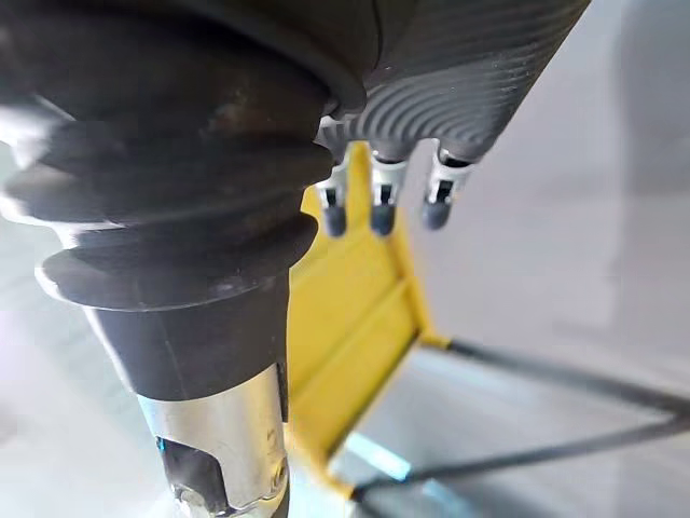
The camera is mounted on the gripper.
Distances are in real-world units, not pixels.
distance between the spot at pixel (511, 94) and the spot at pixel (215, 113) = 7 cm
larger camera distance the spot at pixel (446, 78) or the spot at pixel (215, 113) = the spot at pixel (446, 78)
camera depth of the spot at pixel (511, 94) = 8 cm
the spot at pixel (451, 80)–the spot at pixel (479, 48) distance = 1 cm
depth of the spot at pixel (451, 80) = 7 cm
sensor-to-spot at pixel (514, 43) distance = 6 cm
3D distance between the spot at pixel (514, 43) and the spot at pixel (192, 480) = 12 cm
the spot at pixel (479, 48) distance from lens = 6 cm
